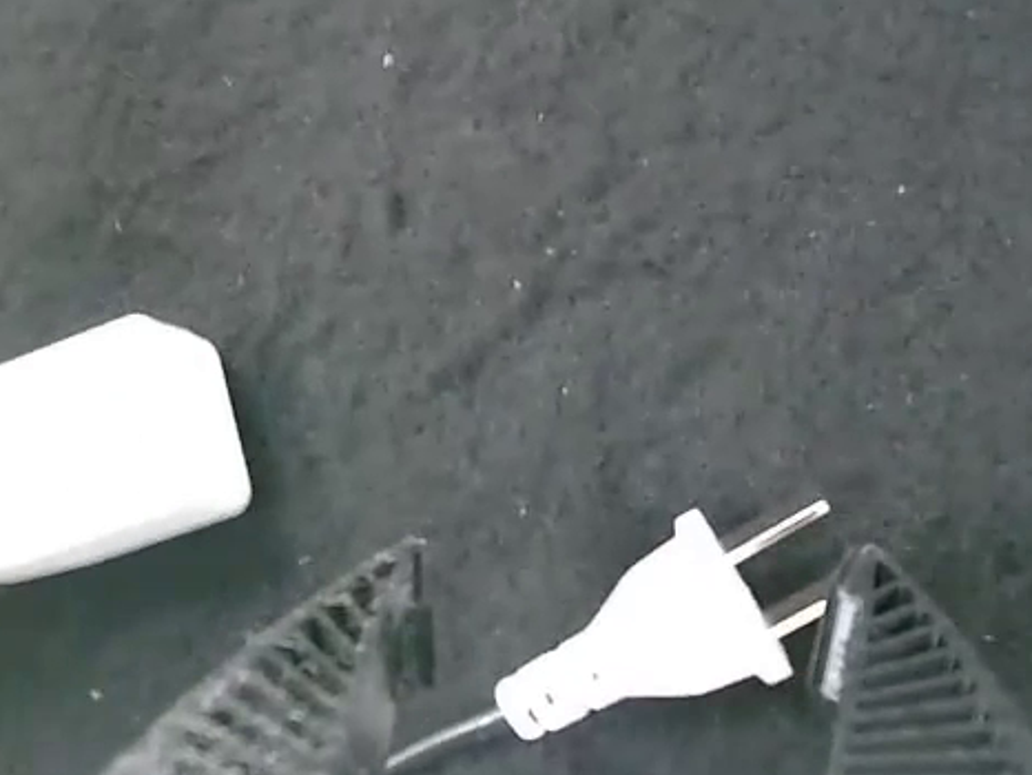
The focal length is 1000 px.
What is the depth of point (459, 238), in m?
0.163
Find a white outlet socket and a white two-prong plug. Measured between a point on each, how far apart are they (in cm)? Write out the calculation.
White outlet socket: pixel (71, 452), depth ≈ 15.3 cm
White two-prong plug: pixel (663, 612), depth ≈ 13.8 cm
Offset in the image plane ≈ 9.0 cm
Depth offset = 15.3 − 13.8 = 1.5 cm
Distance = √(offset in the image plane² + depth offset²) = √(9.0² + 1.5²) = 9.1 cm
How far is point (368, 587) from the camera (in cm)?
12.0
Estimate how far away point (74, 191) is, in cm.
17.7
